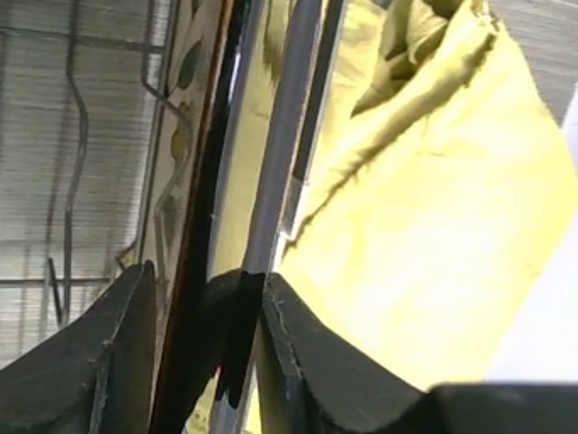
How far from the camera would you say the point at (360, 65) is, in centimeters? About 30.8 cm
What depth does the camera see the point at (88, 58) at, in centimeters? About 27.9 cm
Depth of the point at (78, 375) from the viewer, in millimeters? About 81 mm
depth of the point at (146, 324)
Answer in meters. About 0.118 m
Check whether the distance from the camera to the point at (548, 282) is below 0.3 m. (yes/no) No
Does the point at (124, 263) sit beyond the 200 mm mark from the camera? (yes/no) Yes
